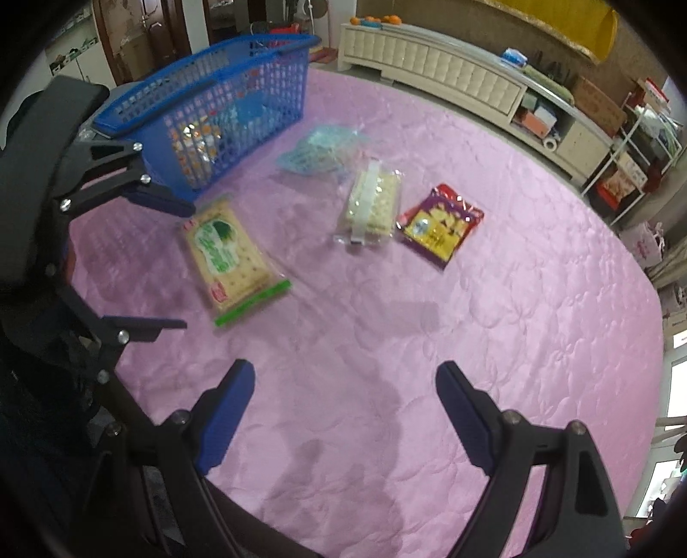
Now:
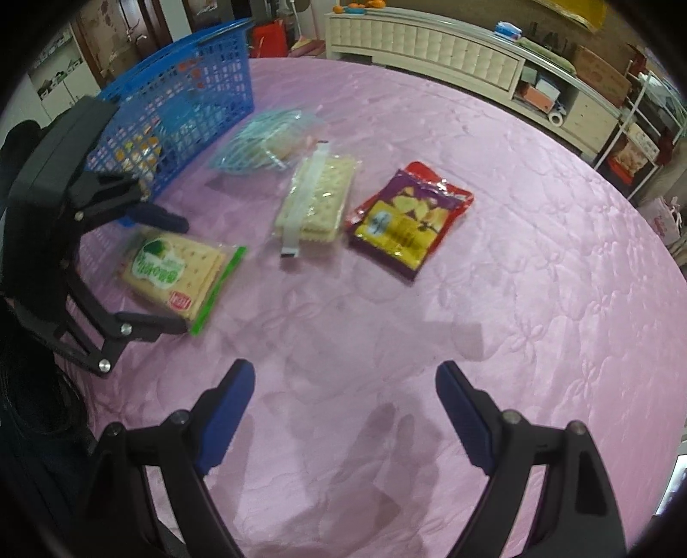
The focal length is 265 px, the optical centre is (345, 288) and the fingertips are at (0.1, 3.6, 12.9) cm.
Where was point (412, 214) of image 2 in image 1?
[444, 223]
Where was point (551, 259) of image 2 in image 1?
[537, 263]
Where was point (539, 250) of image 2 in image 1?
[528, 256]
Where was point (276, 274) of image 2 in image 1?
[344, 256]
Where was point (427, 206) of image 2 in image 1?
[453, 218]
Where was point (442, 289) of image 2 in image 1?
[462, 277]
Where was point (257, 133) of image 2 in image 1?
[325, 143]
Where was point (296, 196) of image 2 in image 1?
[359, 200]
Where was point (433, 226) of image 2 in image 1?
[458, 232]
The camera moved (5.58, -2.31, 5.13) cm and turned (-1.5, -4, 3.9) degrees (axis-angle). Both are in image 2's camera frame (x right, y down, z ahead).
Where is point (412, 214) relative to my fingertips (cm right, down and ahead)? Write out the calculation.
Same point in image 1: (444, 223)
Lens distortion: too large to triangulate
Depth by eye: about 16.8 cm
Right of the camera: about 4.5 cm
Down from the camera: about -4.9 cm
From the fingertips = (right, down, depth) - fingertips = (4.5, -4.9, 16.8) - (0.1, 3.6, 12.9) = (4.4, -8.5, 3.9) cm
Between the fingers? no
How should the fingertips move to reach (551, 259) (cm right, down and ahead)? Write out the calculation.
Same point in image 1: (537, 263)
Lens distortion: too large to triangulate
Depth by eye: about 15.5 cm
Right of the camera: about 15.6 cm
Down from the camera: about -2.2 cm
From the fingertips = (right, down, depth) - fingertips = (15.6, -2.2, 15.5) - (0.1, 3.6, 12.9) = (15.5, -5.8, 2.6) cm
Between the fingers? no
